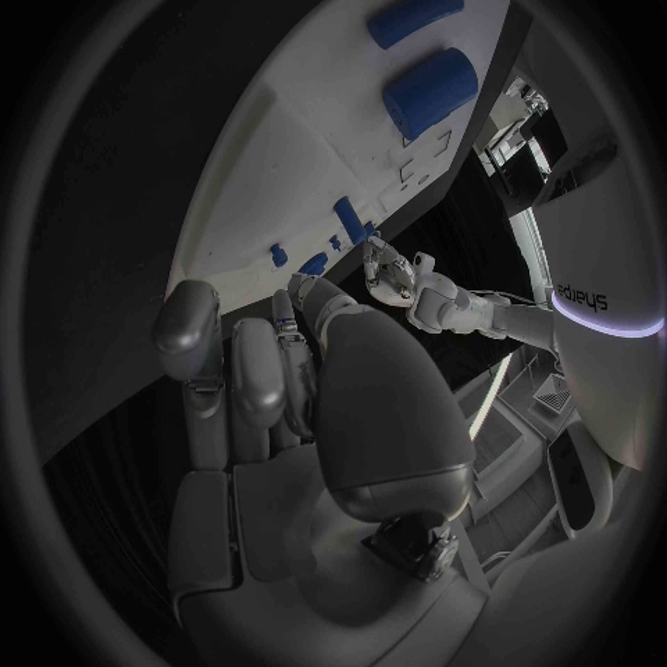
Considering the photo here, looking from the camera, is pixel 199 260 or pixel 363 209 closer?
pixel 199 260

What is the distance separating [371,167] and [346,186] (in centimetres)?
4.8

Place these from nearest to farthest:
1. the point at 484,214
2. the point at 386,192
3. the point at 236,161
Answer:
the point at 236,161
the point at 386,192
the point at 484,214

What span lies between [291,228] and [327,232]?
0.09m

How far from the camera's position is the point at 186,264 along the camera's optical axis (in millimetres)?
102

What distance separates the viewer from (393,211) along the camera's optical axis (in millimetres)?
352

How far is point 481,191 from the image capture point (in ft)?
3.15

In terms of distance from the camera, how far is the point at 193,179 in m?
0.07

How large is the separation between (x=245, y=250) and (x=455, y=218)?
1573mm

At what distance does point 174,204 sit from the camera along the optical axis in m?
0.08

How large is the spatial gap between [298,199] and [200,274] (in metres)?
0.08

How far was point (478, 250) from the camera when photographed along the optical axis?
114.1 centimetres

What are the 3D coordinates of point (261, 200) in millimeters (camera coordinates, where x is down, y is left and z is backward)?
(-65, 41, -100)

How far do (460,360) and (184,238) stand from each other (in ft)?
6.04

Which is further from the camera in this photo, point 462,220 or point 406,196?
point 462,220

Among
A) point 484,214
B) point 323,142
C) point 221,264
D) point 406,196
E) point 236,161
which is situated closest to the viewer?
point 236,161

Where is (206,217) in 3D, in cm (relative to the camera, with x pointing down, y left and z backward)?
(-5.2, 6.9, -8.4)

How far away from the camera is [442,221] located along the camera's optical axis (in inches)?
46.55

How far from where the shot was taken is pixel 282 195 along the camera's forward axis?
108 millimetres

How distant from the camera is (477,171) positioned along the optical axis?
920 mm

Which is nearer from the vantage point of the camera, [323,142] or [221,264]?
[323,142]

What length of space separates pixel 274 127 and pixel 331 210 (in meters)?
0.11

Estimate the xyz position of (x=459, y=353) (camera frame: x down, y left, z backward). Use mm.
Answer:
(145, -1130, -1392)
